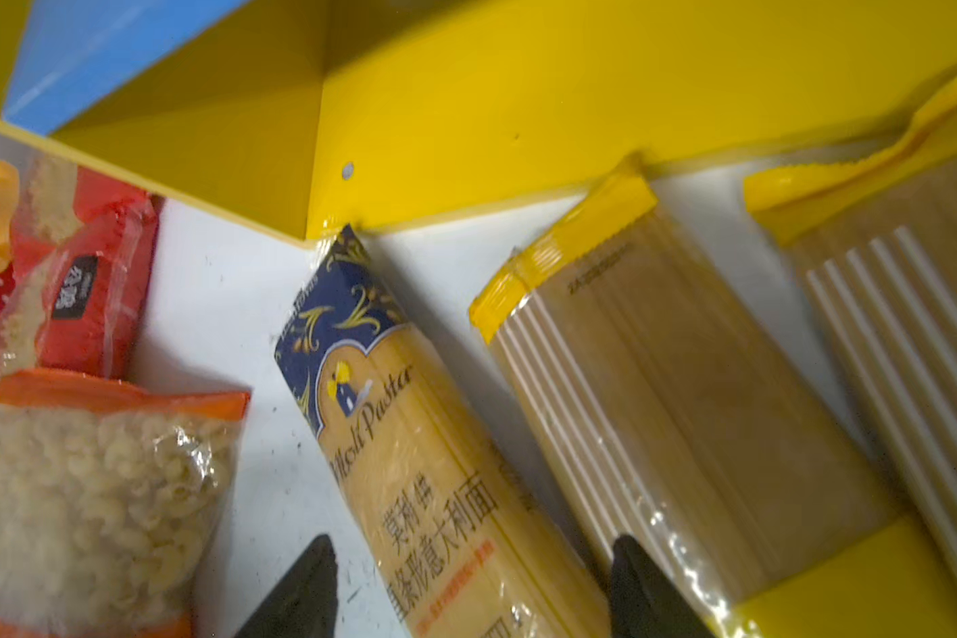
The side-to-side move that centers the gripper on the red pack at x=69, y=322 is 301 mm to the left.
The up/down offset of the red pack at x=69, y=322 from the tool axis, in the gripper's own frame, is 82 mm down.
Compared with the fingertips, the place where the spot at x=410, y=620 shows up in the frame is lower.
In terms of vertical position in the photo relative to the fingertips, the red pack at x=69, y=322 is further up.
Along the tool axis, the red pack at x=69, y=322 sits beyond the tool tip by 238 mm.
